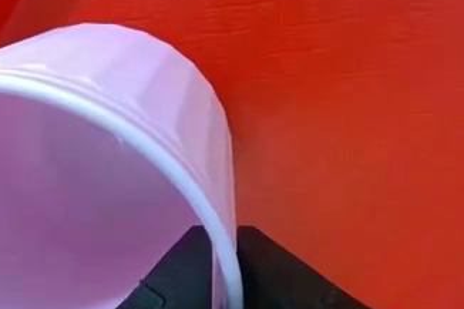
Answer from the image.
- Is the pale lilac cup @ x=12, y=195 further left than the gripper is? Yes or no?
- Yes
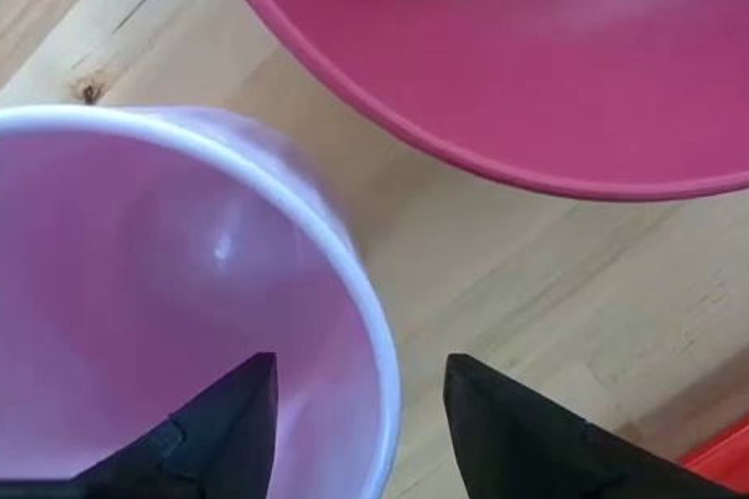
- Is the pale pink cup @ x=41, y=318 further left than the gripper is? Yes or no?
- Yes
